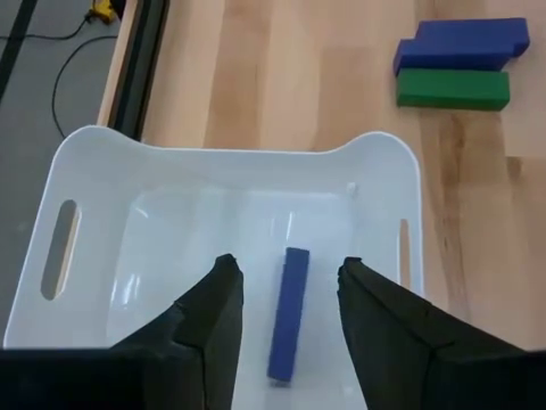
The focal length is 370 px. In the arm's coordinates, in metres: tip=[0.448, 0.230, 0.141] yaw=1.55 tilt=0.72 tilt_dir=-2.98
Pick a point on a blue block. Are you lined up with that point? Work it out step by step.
Blue block: at (283, 346)
Going straight down, the gripper lands at: (309, 312)
Error right in the picture ≈ -0.016 m
Error up in the picture ≈ -0.020 m
Picture right, in the arm's axes = (cos(yaw), sin(yaw)) = (cos(1.55), sin(1.55)) = (0.021, 1.000)
Picture up, in the arm's axes = (-sin(yaw), cos(yaw)) = (-1.000, 0.021)
Move = error right × picture right + error up × picture up = -0.016 × (0.021, 1.000) + (-0.020) × (-1.000, 0.021) = (0.020, -0.016) m
Target = tip + move = (0.448, 0.230) + (0.020, -0.016) = (0.468, 0.214) m
Distance to move = √(0.020² + (-0.016)²) = 0.026 m
Lined up (within 0.02 m)? 0.026 ≥ 0.02, so no
